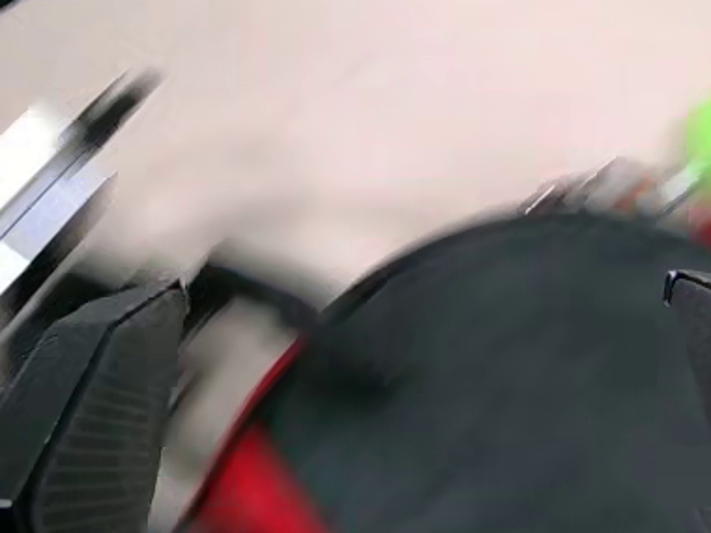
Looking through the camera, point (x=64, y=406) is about seven centimetres away.
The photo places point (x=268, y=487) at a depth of twenty-three centimetres.
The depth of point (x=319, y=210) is thirty-six centimetres.
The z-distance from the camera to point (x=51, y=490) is six centimetres.
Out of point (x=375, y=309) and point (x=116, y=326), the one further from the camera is point (x=375, y=309).
